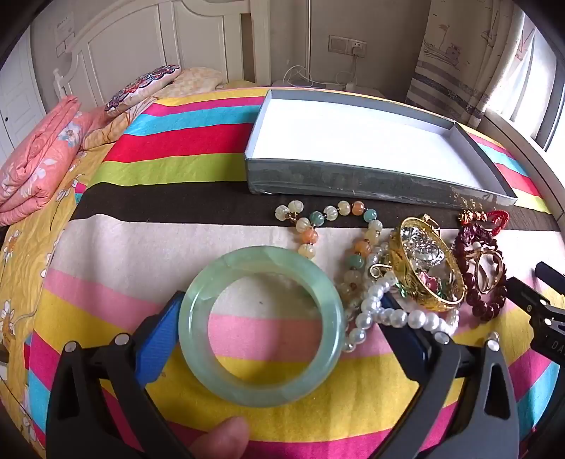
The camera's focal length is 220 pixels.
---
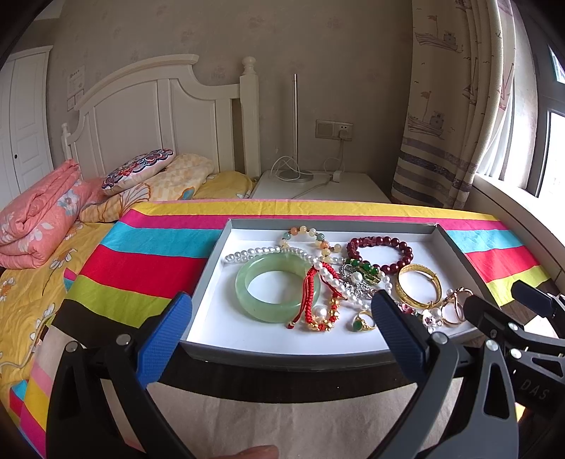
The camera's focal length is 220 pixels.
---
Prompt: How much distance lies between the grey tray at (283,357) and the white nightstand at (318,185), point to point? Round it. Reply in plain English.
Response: Around 77 cm, point to point.

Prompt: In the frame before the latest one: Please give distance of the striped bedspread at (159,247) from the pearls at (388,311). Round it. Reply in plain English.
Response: About 15 cm apart.

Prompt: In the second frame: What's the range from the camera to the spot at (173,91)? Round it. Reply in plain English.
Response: 80 cm, roughly.

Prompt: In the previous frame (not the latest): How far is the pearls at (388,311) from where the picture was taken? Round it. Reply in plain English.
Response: The depth is 8 cm.

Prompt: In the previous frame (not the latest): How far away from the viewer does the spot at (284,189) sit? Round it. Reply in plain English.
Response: Somewhere near 16 cm.

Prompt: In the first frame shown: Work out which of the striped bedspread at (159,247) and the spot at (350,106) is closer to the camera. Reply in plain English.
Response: The striped bedspread at (159,247) sits closer.

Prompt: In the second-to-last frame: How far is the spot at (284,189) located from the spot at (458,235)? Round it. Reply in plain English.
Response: ~14 cm

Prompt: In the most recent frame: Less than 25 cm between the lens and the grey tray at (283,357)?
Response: yes

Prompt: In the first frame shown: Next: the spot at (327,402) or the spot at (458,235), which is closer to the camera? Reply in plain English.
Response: The spot at (327,402) is the nearer one.

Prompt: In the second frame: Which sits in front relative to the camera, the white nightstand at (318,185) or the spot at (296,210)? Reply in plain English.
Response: Closer: the spot at (296,210)

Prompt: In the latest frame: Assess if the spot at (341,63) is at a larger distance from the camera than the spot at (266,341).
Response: yes

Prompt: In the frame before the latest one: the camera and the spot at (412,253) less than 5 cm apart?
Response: no

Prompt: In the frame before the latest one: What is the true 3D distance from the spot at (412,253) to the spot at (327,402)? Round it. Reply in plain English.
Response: Estimated: 10 cm.

